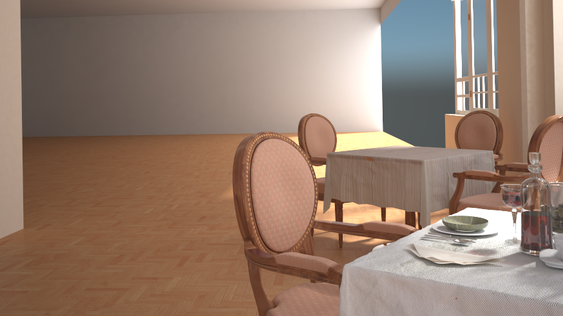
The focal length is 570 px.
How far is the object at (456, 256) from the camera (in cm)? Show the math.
Endpoints: (406, 246), (496, 259)
Real span ≈ 19.7 cm
Apparent span = √((496 − 406)² + (259 − 246)²) = 91 px
Distance from the camera = focal length × real span / apparent span = 570 × 19.7 / 91 = 123.4 cm
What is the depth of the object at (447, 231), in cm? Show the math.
Endpoints: (431, 225), (497, 233)
Real span ≈ 17.7 cm
Apparent span = √((497 − 431)² + (233 − 225)²) = 66 px
Distance from the camera = focal length × real span / apparent span = 570 × 17.7 / 66 = 152.9 cm
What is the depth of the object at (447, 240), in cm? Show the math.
Endpoints: (420, 237), (474, 242)
Real span ≈ 13.2 cm
Apparent span = √((474 − 420)² + (242 − 237)²) = 54 px
Distance from the camera = focal length × real span / apparent span = 570 × 13.2 / 54 = 139.3 cm
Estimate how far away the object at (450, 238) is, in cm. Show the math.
Endpoints: (421, 237), (474, 242)
Real span ≈ 13.2 cm
Apparent span = √((474 − 421)² + (242 − 237)²) = 53 px
Distance from the camera = focal length × real span / apparent span = 570 × 13.2 / 53 = 142.0 cm
